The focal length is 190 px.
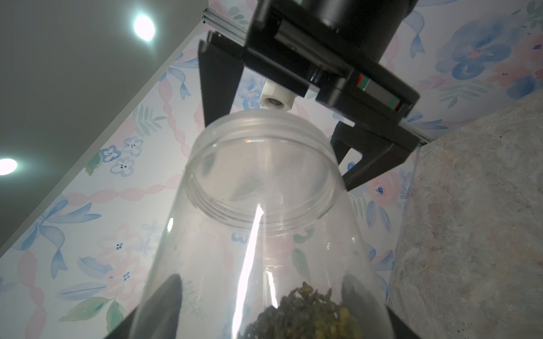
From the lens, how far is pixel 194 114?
637 millimetres

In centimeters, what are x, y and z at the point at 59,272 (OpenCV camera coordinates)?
(-50.6, 22.6, 45.8)

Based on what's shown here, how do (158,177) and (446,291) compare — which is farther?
(158,177)

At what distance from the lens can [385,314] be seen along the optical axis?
6.8 centimetres

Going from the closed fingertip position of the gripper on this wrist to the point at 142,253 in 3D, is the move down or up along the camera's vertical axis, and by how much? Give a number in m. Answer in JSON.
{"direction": "down", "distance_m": 0.148}

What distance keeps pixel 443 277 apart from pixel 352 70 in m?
0.56

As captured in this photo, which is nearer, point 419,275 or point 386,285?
point 419,275

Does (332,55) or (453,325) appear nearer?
(332,55)

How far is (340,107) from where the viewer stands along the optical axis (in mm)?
95

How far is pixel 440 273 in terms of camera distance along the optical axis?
439 millimetres

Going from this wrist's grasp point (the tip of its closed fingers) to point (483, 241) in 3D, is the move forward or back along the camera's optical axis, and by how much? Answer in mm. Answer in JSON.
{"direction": "forward", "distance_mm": 297}

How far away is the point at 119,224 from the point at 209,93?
583 millimetres

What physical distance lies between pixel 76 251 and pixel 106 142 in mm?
284

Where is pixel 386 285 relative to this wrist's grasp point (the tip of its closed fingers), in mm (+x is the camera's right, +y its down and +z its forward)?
(354, 264, 469)

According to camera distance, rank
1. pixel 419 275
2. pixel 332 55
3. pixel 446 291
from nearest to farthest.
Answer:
1. pixel 332 55
2. pixel 446 291
3. pixel 419 275

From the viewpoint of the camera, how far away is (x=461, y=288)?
391mm

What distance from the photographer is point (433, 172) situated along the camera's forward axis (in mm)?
591

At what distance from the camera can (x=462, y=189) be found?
48.2 centimetres

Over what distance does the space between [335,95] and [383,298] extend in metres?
0.66

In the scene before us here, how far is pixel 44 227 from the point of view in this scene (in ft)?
1.57

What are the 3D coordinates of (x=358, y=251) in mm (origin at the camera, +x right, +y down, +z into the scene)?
(29, 23, 61)

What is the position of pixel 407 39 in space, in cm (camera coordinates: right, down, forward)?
(38.5, -34.5, 52.1)

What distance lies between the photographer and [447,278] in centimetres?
42.1

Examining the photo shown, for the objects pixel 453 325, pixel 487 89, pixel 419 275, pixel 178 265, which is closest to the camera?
pixel 178 265

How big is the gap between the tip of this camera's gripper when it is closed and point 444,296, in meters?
0.54

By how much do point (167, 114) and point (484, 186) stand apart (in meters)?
0.88

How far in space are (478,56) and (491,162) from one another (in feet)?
0.84
